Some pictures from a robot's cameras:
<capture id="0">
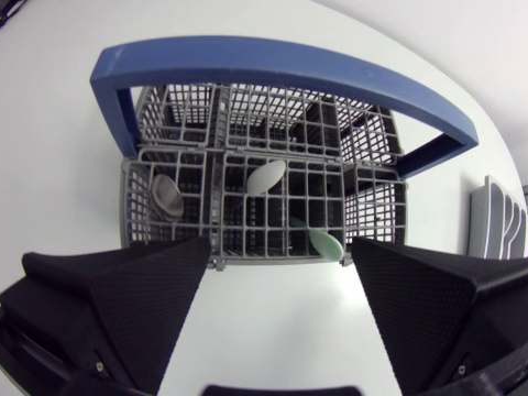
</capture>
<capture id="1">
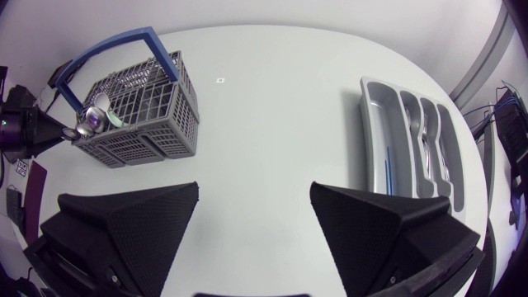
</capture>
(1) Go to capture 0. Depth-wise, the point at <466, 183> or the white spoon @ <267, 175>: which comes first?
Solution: the white spoon @ <267, 175>
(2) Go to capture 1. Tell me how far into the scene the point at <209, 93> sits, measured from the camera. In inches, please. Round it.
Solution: about 15 inches
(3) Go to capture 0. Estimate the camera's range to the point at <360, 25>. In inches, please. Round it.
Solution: about 15 inches
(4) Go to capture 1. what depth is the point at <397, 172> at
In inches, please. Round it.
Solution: about 10 inches
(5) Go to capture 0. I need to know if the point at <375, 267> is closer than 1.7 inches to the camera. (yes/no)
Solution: no
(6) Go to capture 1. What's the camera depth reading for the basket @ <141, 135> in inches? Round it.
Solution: about 9 inches
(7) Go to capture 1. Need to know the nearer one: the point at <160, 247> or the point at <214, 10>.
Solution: the point at <160, 247>
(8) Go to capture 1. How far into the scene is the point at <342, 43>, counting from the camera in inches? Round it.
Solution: about 18 inches
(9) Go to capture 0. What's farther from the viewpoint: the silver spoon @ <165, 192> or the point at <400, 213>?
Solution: the point at <400, 213>
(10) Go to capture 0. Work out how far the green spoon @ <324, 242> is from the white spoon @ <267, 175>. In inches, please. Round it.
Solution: about 2 inches
